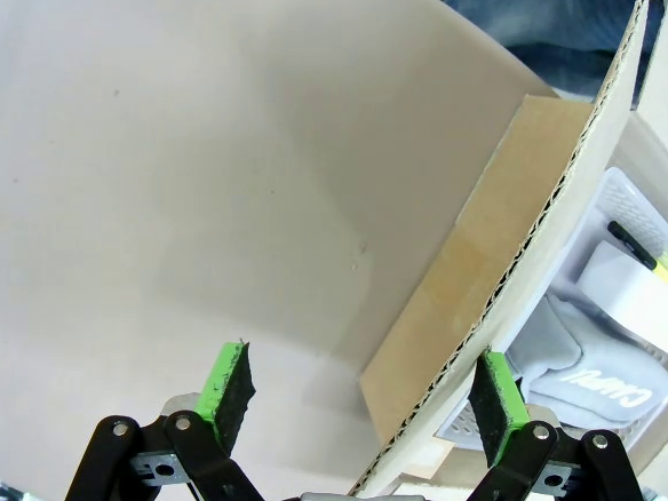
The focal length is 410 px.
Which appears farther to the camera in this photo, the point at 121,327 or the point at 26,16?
the point at 121,327

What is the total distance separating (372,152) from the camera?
10.24 inches

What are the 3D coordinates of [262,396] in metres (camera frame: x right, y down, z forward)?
(-0.058, 0.117, 0.316)

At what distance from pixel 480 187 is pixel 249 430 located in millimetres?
270

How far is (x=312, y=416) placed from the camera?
33.3 cm

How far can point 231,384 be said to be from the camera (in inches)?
4.65

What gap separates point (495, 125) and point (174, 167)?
216 millimetres

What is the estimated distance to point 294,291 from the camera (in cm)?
28.7

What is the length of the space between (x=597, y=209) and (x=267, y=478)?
0.388m

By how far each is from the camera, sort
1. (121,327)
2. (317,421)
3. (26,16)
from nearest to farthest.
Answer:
(26,16) → (121,327) → (317,421)

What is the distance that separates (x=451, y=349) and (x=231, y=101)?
0.198 m

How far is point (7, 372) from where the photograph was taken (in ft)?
0.888

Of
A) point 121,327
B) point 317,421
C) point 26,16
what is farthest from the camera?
point 317,421

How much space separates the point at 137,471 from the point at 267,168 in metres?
0.198

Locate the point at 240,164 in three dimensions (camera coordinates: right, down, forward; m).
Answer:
(-0.058, -0.054, 0.249)

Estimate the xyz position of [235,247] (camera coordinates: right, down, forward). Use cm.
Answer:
(-6.5, -0.2, 26.8)

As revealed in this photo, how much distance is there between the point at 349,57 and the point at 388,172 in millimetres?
78

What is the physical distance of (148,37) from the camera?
0.210 m

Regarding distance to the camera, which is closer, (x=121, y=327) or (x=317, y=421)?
(x=121, y=327)

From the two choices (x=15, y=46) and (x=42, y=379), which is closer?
(x=15, y=46)

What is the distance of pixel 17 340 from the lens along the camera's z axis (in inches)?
10.34

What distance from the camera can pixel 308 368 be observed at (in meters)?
0.313

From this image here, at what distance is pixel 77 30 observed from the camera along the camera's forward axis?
19.8 centimetres
